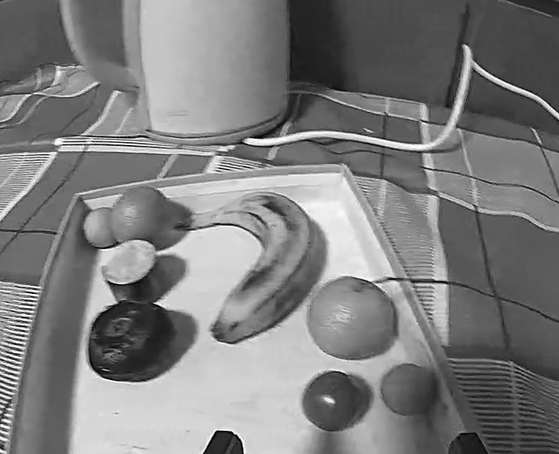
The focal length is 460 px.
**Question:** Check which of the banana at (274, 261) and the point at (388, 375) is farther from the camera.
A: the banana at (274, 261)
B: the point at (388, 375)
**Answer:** A: the banana at (274, 261)

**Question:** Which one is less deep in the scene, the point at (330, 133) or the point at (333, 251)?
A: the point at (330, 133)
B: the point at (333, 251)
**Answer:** B: the point at (333, 251)

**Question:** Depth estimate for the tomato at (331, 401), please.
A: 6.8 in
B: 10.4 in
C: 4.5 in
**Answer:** A: 6.8 in

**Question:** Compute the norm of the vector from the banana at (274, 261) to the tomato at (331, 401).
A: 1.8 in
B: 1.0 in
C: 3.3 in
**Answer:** C: 3.3 in

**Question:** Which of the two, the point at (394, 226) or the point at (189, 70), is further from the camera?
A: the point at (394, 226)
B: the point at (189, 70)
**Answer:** B: the point at (189, 70)

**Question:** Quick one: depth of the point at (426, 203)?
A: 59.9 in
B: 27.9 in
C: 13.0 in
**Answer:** C: 13.0 in

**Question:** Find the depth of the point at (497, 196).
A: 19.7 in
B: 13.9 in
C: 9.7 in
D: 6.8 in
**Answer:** B: 13.9 in

